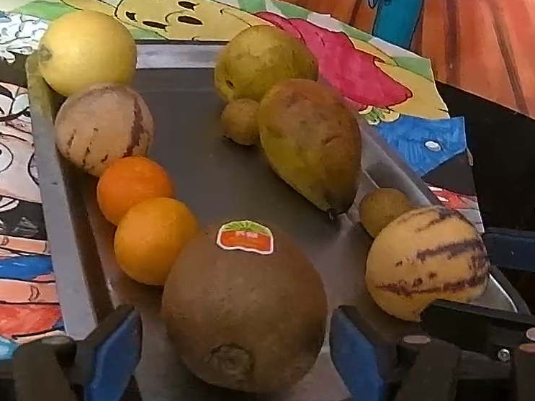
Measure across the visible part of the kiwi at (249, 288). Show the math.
Physical size ≈ 5.3 cm
Opposite edges: (225, 387), (265, 226)
Size in pixels = √((265 - 225)² + (387 - 226)²) = 166 px
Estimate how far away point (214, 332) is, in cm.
15.2
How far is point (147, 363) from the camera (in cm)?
17.6
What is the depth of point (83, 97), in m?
0.234
